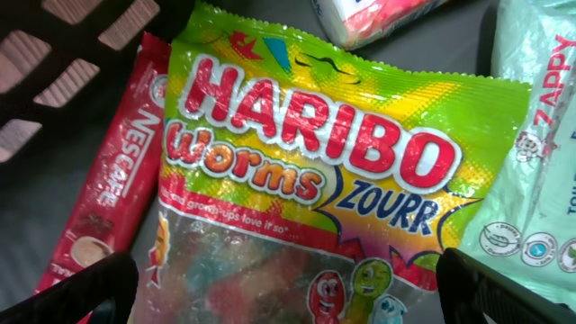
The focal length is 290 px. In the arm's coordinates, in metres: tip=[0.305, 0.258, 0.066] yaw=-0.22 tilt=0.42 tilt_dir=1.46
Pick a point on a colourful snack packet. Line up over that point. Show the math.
Colourful snack packet: pixel (335, 153)
Where the gripper would land: (289, 248)
Error right in the image ~ 0.017 m
Error up in the image ~ 0.037 m
Image right, in the arm's axes = (cos(yaw), sin(yaw)) = (cos(-0.22), sin(-0.22)) = (0.976, -0.218)
Image up, in the arm's axes = (-sin(yaw), cos(yaw)) = (0.218, 0.976)
Move = error right * image right + error up * image up = 0.017 * (0.976, -0.218) + 0.037 * (0.218, 0.976) = (0.025, 0.032) m
New position = tip + move = (0.305, 0.258) + (0.025, 0.032) = (0.330, 0.290) m
Distance to move = sqrt(0.025**2 + 0.032**2) = 0.041 m
Already lined up (within 0.02 m)? 0.041 >= 0.02, so no
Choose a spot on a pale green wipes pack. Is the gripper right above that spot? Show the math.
Pale green wipes pack: pixel (520, 230)
Where the gripper would land: (289, 248)
Error right in the image ~ 0.088 m
Error up in the image ~ 0.007 m
Image right, in the arm's axes = (cos(yaw), sin(yaw)) = (cos(-0.22), sin(-0.22)) = (0.976, -0.218)
Image up, in the arm's axes = (-sin(yaw), cos(yaw)) = (0.218, 0.976)
Move = error right * image right + error up * image up = 0.088 * (0.976, -0.218) + 0.007 * (0.218, 0.976) = (0.087, -0.012) m
New position = tip + move = (0.305, 0.258) + (0.087, -0.012) = (0.392, 0.246) m
Distance to move = sqrt(0.087**2 + (-0.012)**2) = 0.088 m
Lined up (within 0.02 m)? 0.088 >= 0.02, so no
